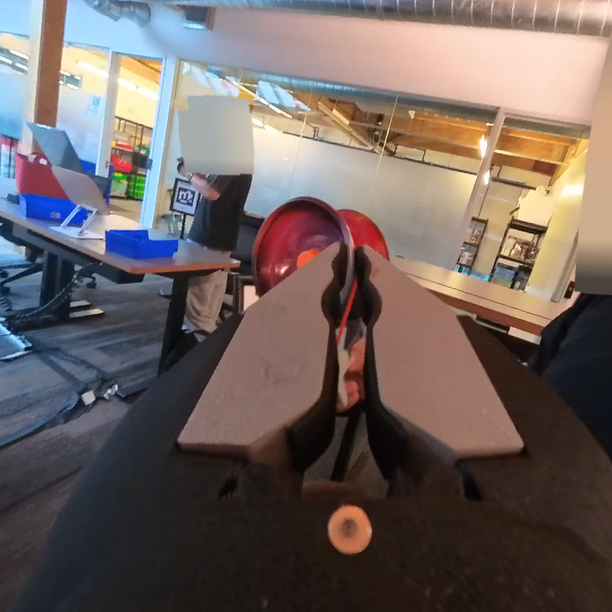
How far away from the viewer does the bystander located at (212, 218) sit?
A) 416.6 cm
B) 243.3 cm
B
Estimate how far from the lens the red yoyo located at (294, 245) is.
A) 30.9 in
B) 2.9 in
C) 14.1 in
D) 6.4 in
D
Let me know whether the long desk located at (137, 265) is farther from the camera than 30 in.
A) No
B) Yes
B
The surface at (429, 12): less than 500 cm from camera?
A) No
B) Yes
B
